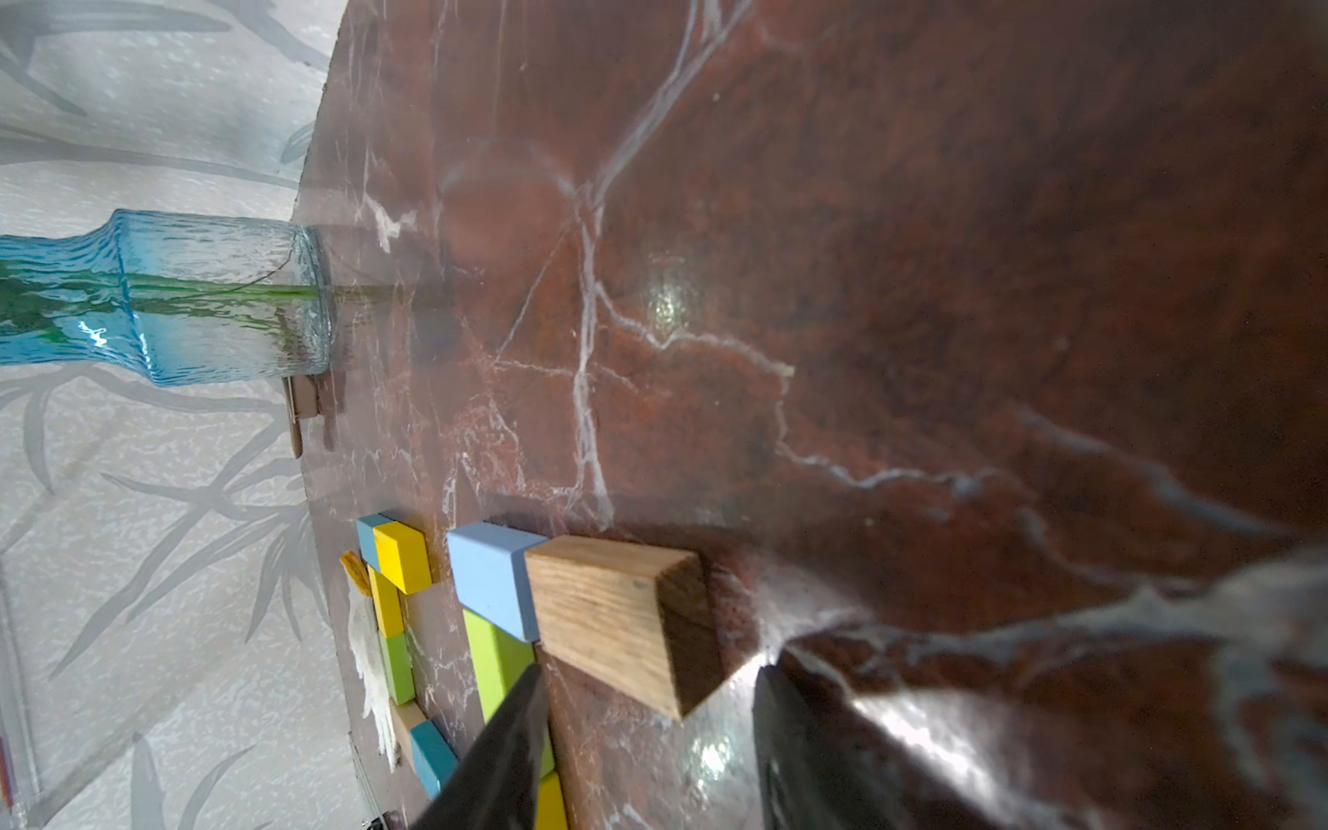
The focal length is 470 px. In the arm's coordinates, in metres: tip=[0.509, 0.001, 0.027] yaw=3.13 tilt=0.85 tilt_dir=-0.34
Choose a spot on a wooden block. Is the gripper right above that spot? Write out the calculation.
Wooden block: at (619, 619)
Spot straight below the gripper: (674, 668)
Error right in the picture ≈ -0.015 m
Error up in the picture ≈ 0.004 m
Picture right, in the arm's axes = (cos(yaw), sin(yaw)) = (cos(3.13), sin(3.13)) = (-1.000, 0.012)
Picture up, in the arm's axes = (-sin(yaw), cos(yaw)) = (-0.012, -1.000)
Move = error right × picture right + error up × picture up = -0.015 × (-1.000, 0.012) + 0.004 × (-0.012, -1.000) = (0.015, -0.004) m
Goal = tip + move = (0.509, 0.001) + (0.015, -0.004) = (0.524, -0.003) m
Distance to move = √(0.015² + (-0.004)²) = 0.016 m
Lined up (within 0.02 m)? 0.016 < 0.02, so yes
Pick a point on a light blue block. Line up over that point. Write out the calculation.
Light blue block: at (492, 578)
Spot straight below the gripper: (674, 668)
Error right in the picture ≈ -0.085 m
Error up in the picture ≈ -0.016 m (measured in the arm's xy plane; from this camera angle, the point appears above the landing spot)
Picture right, in the arm's axes = (cos(yaw), sin(yaw)) = (cos(3.13), sin(3.13)) = (-1.000, 0.012)
Picture up, in the arm's axes = (-sin(yaw), cos(yaw)) = (-0.012, -1.000)
Move = error right × picture right + error up × picture up = -0.085 × (-1.000, 0.012) + (-0.016) × (-0.012, -1.000) = (0.085, 0.015) m
Goal = tip + move = (0.509, 0.001) + (0.085, 0.015) = (0.594, 0.016) m
Distance to move = √(0.085² + 0.015²) = 0.086 m
Lined up before the move (within 0.02 m)? 0.086 ≥ 0.02, so no
